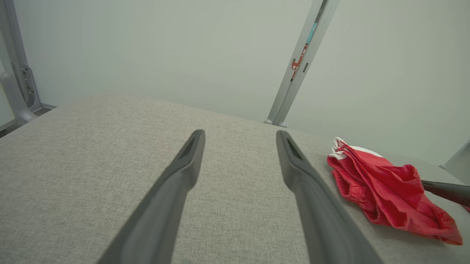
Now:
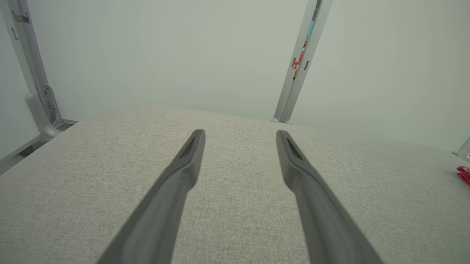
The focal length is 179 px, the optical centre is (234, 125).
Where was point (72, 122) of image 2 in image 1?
[51, 107]
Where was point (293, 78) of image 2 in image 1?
[291, 80]
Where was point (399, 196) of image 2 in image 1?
hidden
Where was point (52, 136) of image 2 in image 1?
[27, 121]
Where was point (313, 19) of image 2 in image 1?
[316, 21]
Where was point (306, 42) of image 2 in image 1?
[307, 44]
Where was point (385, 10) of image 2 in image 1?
[390, 18]
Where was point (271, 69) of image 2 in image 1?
[268, 69]
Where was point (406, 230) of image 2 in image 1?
[402, 255]
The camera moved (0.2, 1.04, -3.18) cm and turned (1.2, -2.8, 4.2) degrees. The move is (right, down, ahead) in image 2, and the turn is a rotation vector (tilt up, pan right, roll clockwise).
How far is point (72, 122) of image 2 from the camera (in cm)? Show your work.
In image 1: (51, 107)
Lens distortion: too large to triangulate
Depth: about 80.7 cm
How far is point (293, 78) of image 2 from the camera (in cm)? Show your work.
In image 1: (291, 80)
Lens distortion: small
Without the rotation = (291, 80) rotated by (-1.2, 2.8, -4.2) degrees = (297, 79)
Disparity in x = 297 - 293 = 4 px, too small to triangulate
Depth: about 72.0 cm
